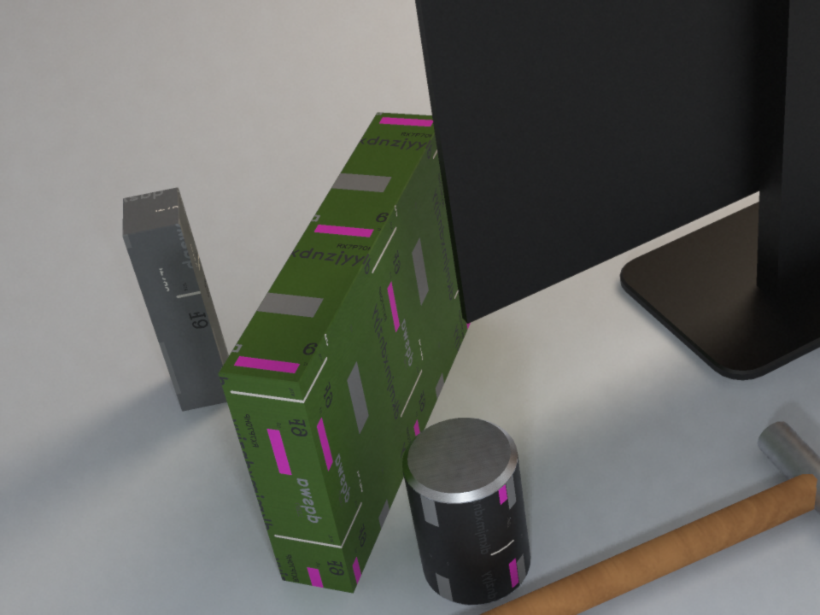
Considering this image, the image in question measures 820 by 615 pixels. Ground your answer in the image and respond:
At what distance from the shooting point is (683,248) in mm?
1152

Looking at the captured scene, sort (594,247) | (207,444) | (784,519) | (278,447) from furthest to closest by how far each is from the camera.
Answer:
1. (207,444)
2. (594,247)
3. (784,519)
4. (278,447)

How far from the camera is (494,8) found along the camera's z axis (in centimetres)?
83.9

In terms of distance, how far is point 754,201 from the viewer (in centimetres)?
120.4

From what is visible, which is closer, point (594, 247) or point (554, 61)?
point (554, 61)

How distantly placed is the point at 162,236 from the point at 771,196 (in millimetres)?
456

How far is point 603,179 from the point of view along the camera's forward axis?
37.83 inches

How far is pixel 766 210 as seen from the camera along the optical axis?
104.5 centimetres

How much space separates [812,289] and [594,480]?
0.848 ft

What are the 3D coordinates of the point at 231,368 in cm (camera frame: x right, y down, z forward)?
(-10.8, 3.7, 82.3)

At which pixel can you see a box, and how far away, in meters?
(348, 355), 0.877 meters

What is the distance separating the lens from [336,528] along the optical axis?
88.8cm

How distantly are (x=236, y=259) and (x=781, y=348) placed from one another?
49.2 centimetres

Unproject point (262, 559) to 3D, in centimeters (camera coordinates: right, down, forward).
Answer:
(-10.4, 17.8, 96.7)

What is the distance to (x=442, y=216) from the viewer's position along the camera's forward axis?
3.376 feet

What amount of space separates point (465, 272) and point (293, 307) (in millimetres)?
143

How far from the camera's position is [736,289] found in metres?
1.102

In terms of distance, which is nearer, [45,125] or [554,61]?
[554,61]
